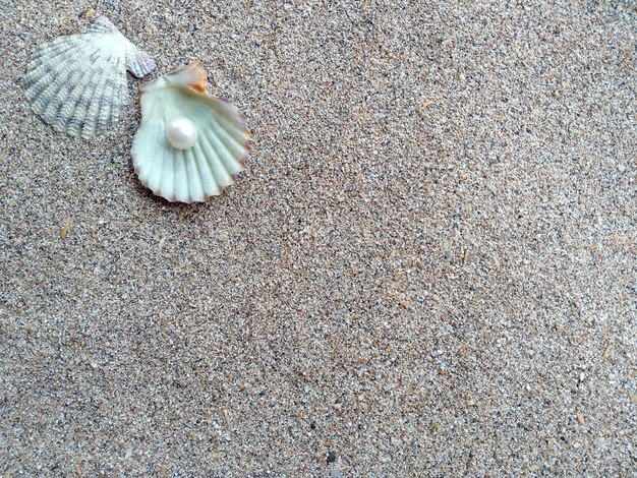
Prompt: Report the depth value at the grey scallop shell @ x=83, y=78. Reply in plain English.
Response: Its depth is about 25.5 cm.

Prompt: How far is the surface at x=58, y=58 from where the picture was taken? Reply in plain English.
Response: Somewhere near 25.4 cm.

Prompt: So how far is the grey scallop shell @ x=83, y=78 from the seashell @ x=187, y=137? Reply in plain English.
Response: It's about 3.6 cm.

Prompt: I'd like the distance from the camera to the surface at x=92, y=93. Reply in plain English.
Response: About 25.5 cm.

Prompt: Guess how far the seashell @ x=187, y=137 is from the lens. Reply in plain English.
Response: 25.2 cm, roughly.

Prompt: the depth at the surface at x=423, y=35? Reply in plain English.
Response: Roughly 26.7 cm from the viewpoint.

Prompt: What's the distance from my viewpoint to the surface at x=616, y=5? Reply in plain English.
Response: Somewhere near 27.4 cm.

